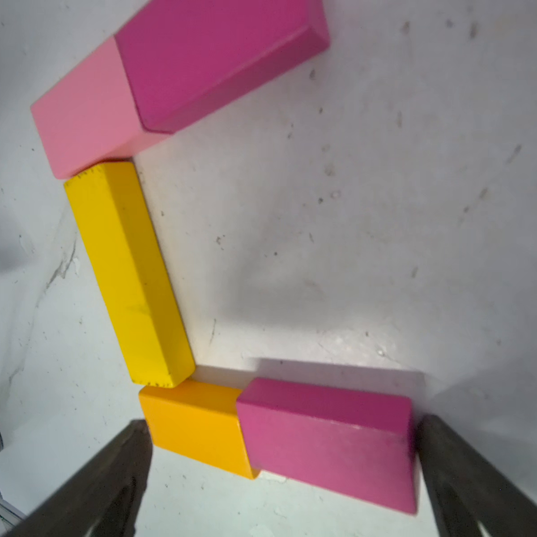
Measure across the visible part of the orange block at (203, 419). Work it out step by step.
Real size ≈ 3.4 cm
Edge pixels: (190, 458), (215, 385)
Size in the image = √((215 - 190)² + (458 - 385)²) = 77 px
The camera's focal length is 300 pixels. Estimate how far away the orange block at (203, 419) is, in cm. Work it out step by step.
Distance from the camera = focal length × real size / size in the image = 300 × 3.4 / 77 = 13.2 cm
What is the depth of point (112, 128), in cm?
10.4
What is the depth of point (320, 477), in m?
0.103
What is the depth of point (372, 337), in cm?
9.7
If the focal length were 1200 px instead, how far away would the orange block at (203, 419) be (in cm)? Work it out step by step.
Distance from the camera = focal length × real size / size in the image = 1200 × 3.4 / 77 = 53.0 cm
